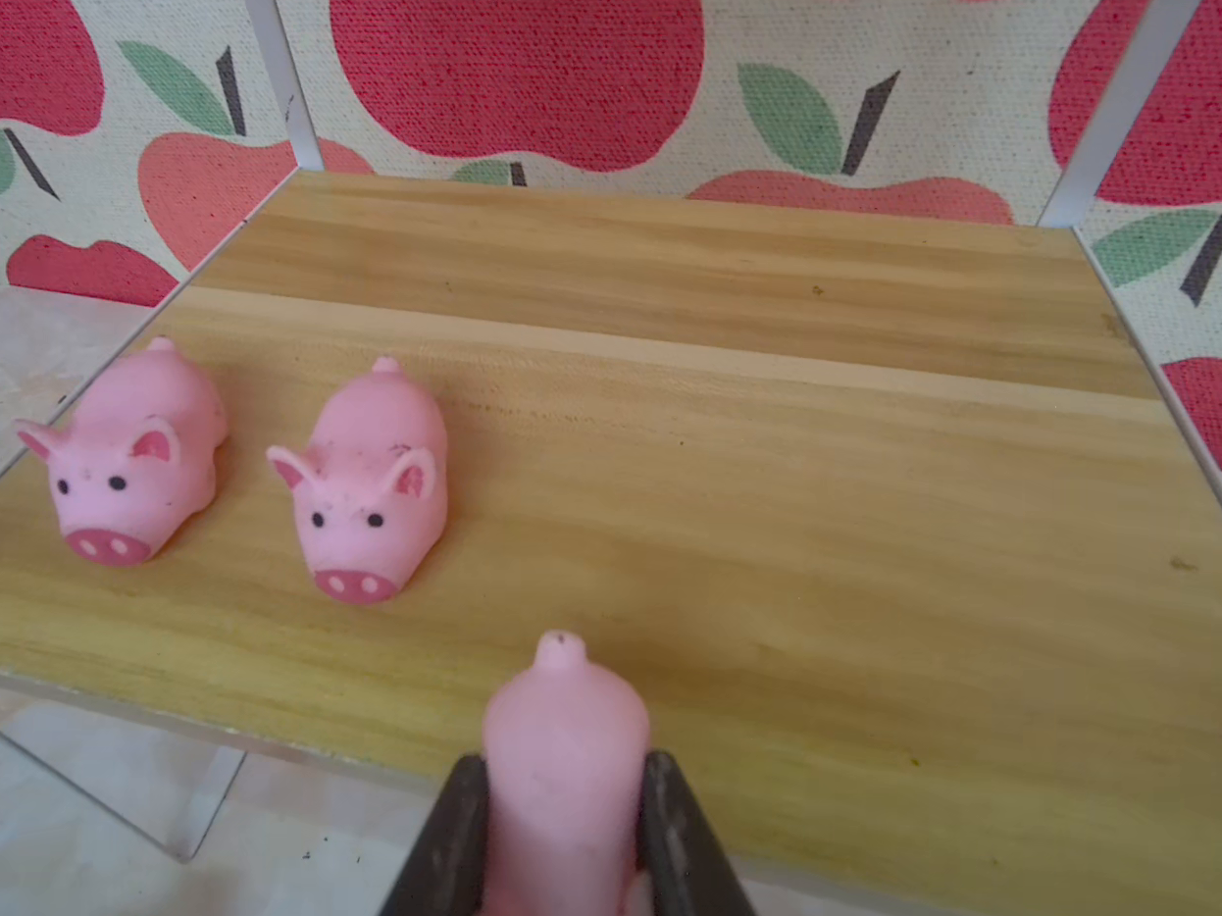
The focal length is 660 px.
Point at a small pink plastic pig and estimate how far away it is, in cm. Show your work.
Pixel: (130, 462)
Edge pixels: (92, 384), (178, 527)
Apparent size = √((178 − 92)² + (527 − 384)²) = 167 px
Actual size ≈ 3.7 cm
Depth = focal length × actual size ÷ apparent size = 660 × 3.7 ÷ 167 = 14.6 cm
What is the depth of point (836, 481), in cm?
15.6
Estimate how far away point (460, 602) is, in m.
0.140
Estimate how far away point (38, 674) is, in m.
0.132
